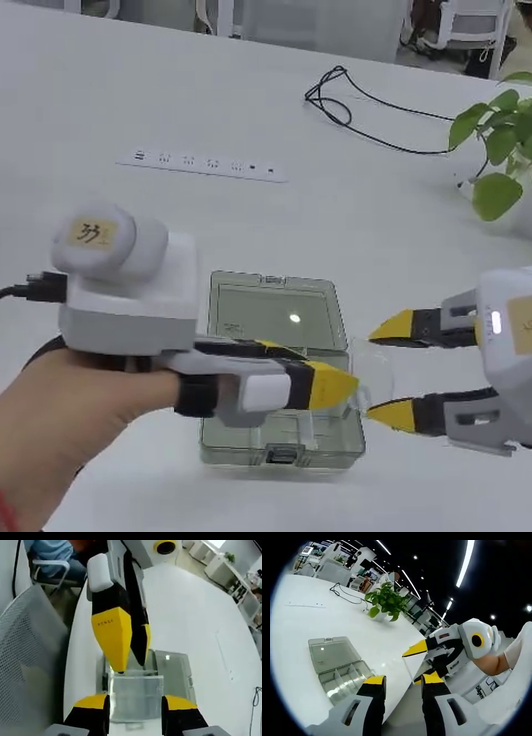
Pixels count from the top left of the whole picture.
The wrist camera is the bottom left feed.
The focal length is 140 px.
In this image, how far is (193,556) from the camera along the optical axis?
3.651 metres

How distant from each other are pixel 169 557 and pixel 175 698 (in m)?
0.158

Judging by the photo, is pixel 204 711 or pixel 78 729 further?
pixel 204 711

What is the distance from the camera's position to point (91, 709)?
8.0 centimetres

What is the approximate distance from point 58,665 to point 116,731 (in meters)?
0.189

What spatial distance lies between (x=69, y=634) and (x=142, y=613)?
218mm

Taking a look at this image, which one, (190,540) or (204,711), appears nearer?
(204,711)

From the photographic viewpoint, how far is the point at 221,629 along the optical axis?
1.916 feet

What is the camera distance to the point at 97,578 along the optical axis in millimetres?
105

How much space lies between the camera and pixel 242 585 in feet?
8.402

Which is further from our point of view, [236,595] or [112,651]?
[236,595]

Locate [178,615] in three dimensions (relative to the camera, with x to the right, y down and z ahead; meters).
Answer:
(0.181, -0.088, 0.497)

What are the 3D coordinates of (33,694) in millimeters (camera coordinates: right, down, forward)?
(-174, 100, 182)

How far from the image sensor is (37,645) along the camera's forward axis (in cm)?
20.8

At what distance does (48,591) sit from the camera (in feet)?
3.767

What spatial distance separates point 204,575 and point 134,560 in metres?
3.934

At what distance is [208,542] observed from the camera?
3.481 m

